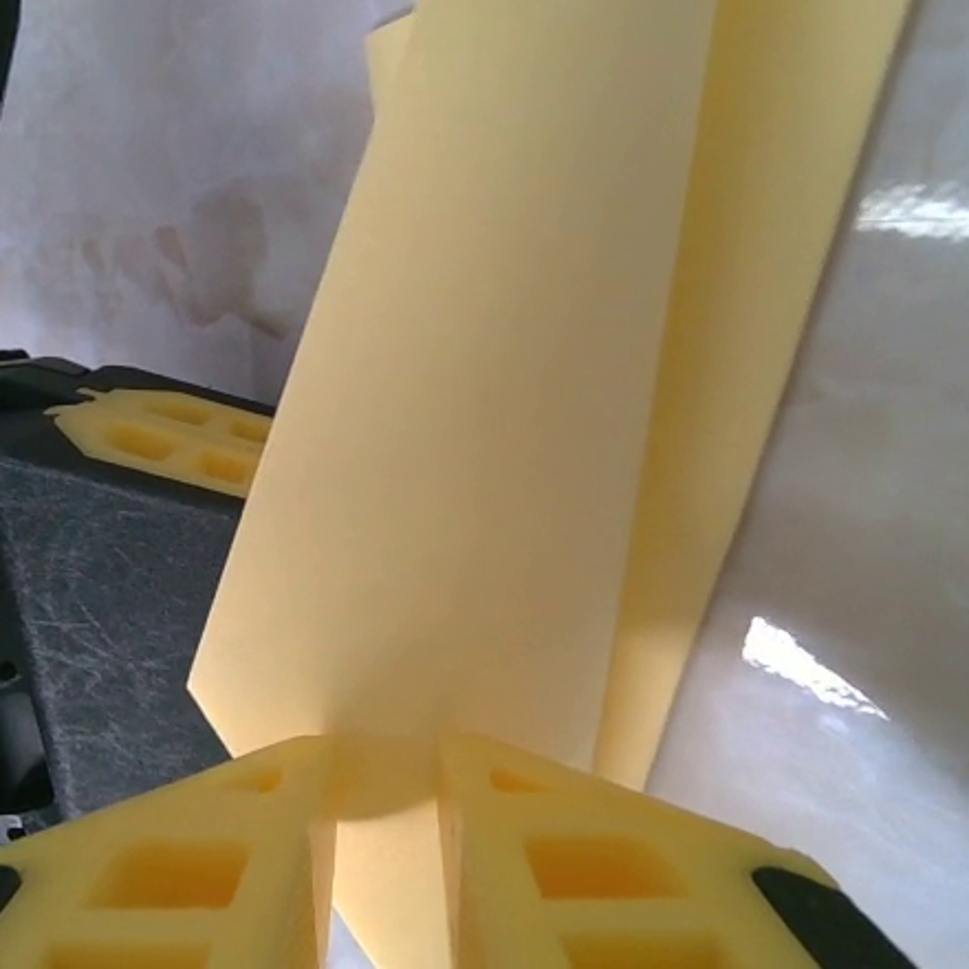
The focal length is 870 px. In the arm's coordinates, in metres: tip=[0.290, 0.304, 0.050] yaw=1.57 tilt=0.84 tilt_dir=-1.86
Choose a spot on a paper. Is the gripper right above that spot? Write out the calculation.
Paper: at (419, 582)
Going straight down, the gripper lands at: (393, 775)
Offset right in the picture ≈ -0.001 m
Offset up in the picture ≈ 0.020 m
Picture right, in the arm's axes = (cos(yaw), sin(yaw)) = (cos(1.57), sin(1.57)) = (0.001, 1.000)
Picture up, in the arm's axes = (-sin(yaw), cos(yaw)) = (-1.000, 0.001)
Move = offset right × picture right + offset up × picture up = -0.001 × (0.001, 1.000) + 0.020 × (-1.000, 0.001) = (-0.020, -0.001) m
Goal = tip + move = (0.290, 0.304) + (-0.020, -0.001) = (0.270, 0.303) m
Length of the move = √((-0.020)² + (-0.001)²) = 0.02002 m
Lined up (within 0.02 m)? 0.02002 ≥ 0.02, so no
